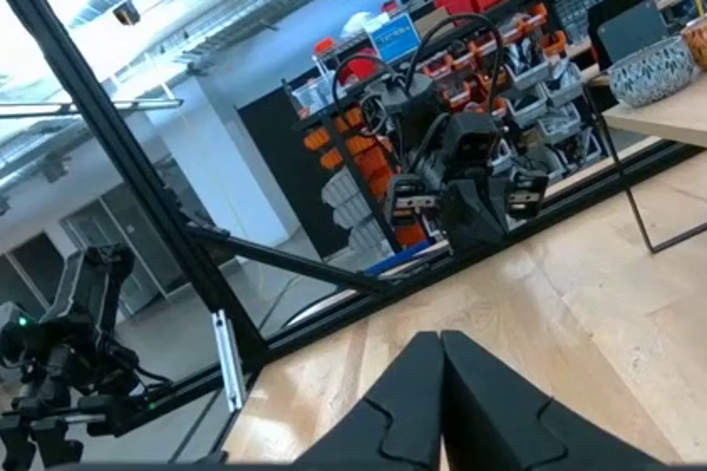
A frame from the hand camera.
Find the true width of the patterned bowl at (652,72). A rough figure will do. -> Roughly 4 cm
